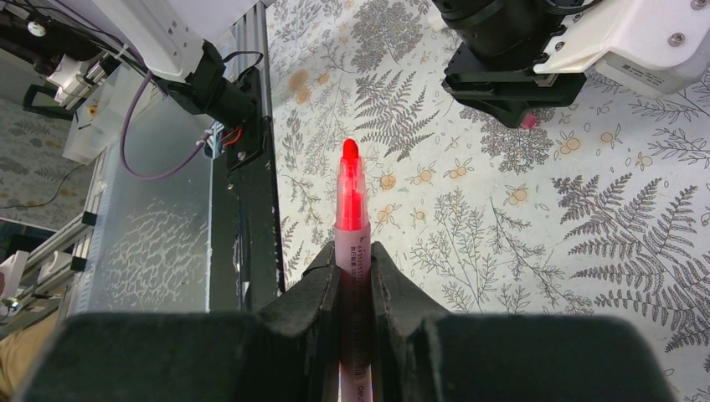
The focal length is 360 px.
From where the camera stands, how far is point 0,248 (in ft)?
7.00

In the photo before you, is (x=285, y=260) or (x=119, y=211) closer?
(x=285, y=260)

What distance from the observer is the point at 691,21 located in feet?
0.53

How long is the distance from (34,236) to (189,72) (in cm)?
248.4

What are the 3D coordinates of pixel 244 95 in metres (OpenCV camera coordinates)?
(-0.180, -0.172, 0.567)

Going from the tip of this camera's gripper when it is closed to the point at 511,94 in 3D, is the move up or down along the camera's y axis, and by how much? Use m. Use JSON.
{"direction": "up", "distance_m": 0.095}

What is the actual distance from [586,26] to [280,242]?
0.37m

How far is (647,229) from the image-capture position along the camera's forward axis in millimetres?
255

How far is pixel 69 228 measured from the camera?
2.557 feet

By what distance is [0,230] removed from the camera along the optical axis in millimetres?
2188

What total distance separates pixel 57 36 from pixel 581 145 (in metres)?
1.51

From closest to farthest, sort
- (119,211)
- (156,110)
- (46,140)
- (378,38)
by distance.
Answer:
1. (378,38)
2. (119,211)
3. (156,110)
4. (46,140)

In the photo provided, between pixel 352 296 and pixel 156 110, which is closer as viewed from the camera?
pixel 352 296

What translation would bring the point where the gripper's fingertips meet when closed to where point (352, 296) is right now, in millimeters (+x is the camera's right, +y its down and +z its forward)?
(-1, 10, -39)

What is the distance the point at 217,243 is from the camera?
51.2cm

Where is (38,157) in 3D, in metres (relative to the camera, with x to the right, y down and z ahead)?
(-1.752, -0.264, 1.963)

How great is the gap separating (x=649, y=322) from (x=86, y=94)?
1594mm

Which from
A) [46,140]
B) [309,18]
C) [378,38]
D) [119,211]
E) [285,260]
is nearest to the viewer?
[285,260]

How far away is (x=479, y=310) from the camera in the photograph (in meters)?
0.30

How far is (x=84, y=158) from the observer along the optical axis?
36.69 inches

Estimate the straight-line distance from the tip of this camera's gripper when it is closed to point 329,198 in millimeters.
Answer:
285

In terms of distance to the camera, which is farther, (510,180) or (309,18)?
(309,18)

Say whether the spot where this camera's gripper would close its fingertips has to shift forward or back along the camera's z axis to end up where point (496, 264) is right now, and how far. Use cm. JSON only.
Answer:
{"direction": "forward", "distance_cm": 15.3}

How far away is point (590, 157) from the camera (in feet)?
0.96

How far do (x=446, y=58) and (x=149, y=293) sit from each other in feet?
1.79

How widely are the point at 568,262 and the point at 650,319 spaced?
0.06 metres

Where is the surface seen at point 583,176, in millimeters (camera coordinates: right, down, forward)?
(182, -23, 291)
